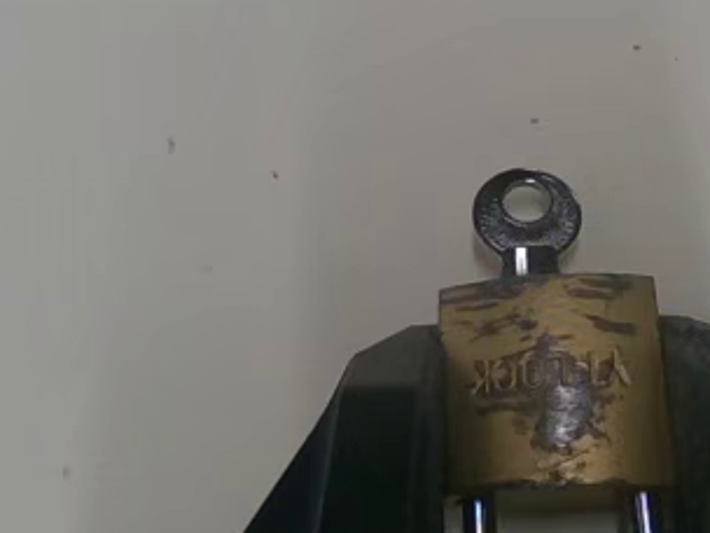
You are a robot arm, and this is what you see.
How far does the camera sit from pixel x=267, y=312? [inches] 4.5in
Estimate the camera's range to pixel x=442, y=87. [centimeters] 12.2cm
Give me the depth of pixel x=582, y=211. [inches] 4.3in
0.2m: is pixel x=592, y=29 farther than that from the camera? Nope
